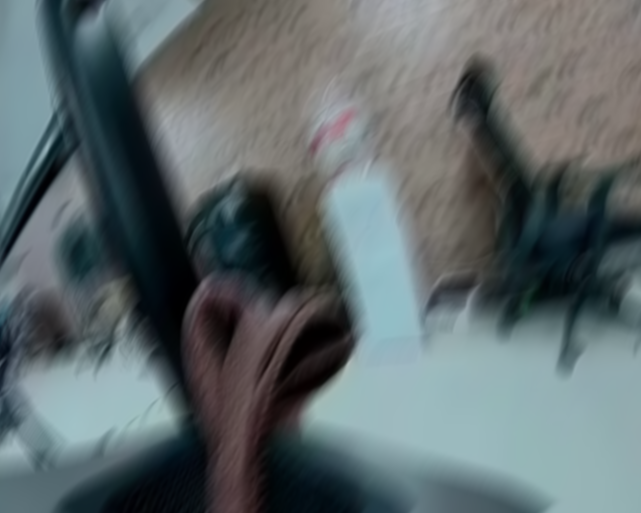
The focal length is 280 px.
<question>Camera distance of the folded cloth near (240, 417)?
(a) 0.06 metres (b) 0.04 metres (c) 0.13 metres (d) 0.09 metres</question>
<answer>(d) 0.09 metres</answer>
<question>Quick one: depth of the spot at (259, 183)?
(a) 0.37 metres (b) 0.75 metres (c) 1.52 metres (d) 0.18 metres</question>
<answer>(c) 1.52 metres</answer>
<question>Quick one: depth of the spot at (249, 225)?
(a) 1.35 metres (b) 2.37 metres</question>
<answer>(a) 1.35 metres</answer>
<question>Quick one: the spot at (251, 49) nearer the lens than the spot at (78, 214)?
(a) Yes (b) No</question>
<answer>(a) Yes</answer>
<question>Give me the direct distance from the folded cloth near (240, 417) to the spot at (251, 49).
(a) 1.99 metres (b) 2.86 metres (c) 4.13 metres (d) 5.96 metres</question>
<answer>(a) 1.99 metres</answer>
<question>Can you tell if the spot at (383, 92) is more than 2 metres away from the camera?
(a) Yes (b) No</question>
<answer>(b) No</answer>
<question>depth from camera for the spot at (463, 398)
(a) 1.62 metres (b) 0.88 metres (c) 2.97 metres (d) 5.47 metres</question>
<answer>(b) 0.88 metres</answer>
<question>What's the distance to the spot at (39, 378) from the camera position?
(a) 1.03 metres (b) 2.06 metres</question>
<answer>(b) 2.06 metres</answer>
